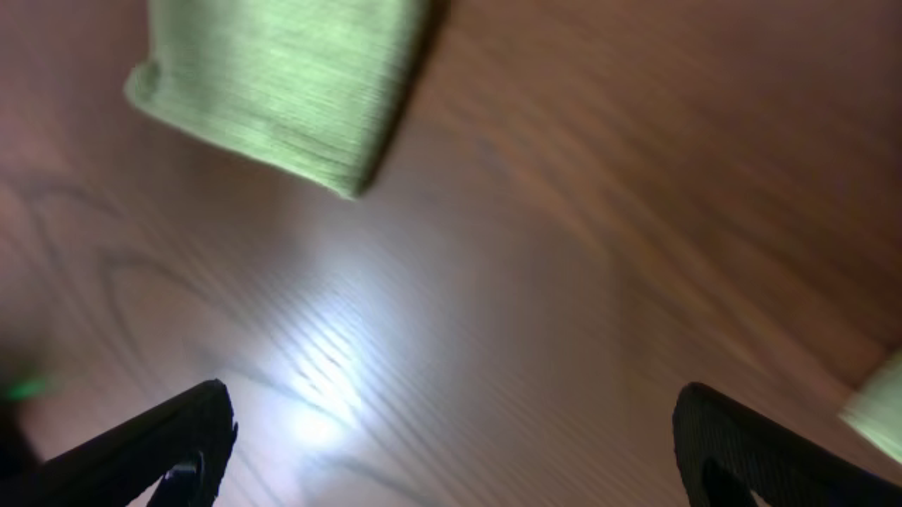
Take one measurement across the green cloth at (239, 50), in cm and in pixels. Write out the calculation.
True size ~ 16.0 cm
Edge pixels: (151, 22), (398, 102)
Size in pixels = sqrt((398 - 151)**2 + (102 - 22)**2) = 260 px
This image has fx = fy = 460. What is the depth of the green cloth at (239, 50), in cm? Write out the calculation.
Distance = focal length * true size / size in pixels = 460 * 16.0 / 260 = 28.3 cm
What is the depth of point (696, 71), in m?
0.246
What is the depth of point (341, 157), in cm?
27.2
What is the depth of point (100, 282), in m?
0.334
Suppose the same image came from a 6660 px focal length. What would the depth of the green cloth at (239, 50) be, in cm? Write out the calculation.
Distance = focal length * true size / size in pixels = 6660 * 16.0 / 260 = 409.8 cm
